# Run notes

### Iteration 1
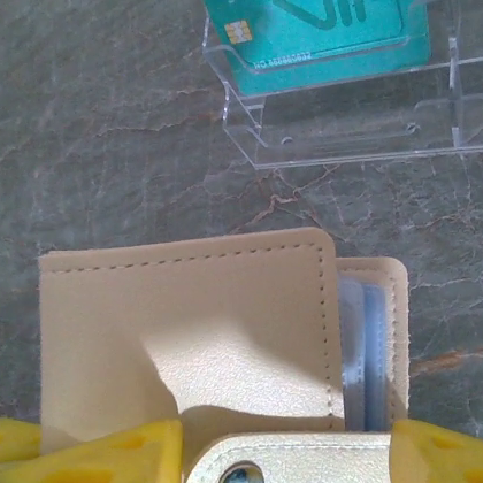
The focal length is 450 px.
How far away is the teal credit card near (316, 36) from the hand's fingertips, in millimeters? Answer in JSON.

{"answer_mm": 157}

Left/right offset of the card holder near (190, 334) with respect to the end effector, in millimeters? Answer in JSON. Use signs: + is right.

{"right_mm": -20}

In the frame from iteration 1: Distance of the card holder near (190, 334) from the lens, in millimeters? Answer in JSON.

{"answer_mm": 91}


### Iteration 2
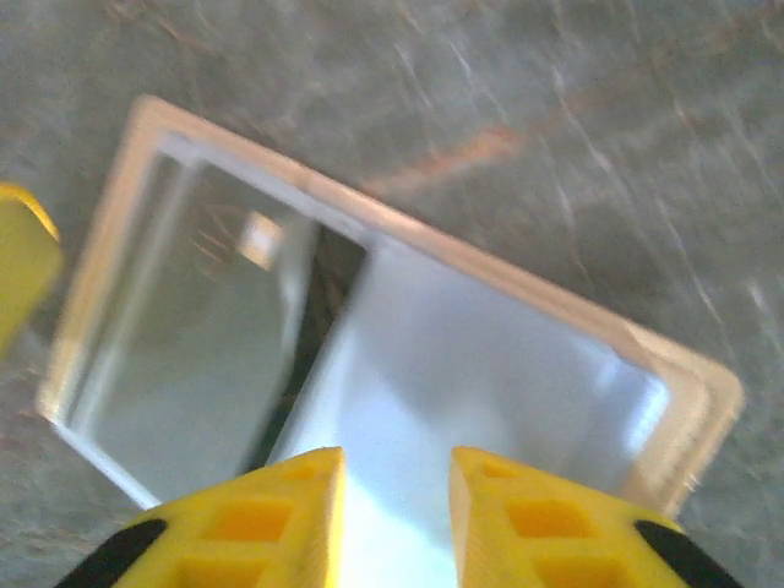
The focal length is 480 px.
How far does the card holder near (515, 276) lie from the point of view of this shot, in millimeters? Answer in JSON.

{"answer_mm": 99}

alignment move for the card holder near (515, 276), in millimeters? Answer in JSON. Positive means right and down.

{"right_mm": 24, "down_mm": -32}


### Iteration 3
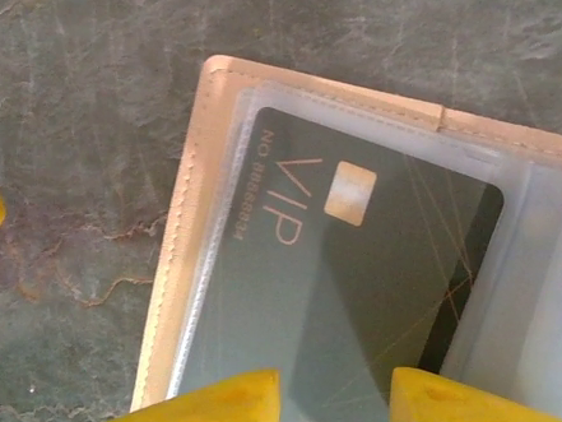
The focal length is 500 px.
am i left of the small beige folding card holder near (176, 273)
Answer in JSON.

{"answer": false}

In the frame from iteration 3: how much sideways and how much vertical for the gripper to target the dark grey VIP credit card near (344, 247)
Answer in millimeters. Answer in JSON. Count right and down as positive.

{"right_mm": 1, "down_mm": -21}

